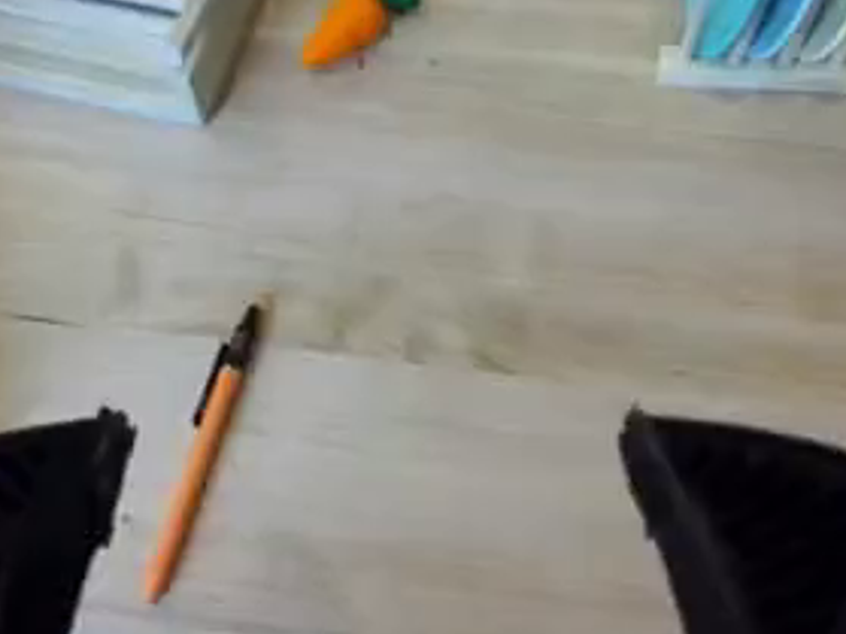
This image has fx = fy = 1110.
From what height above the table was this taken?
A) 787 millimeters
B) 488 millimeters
B
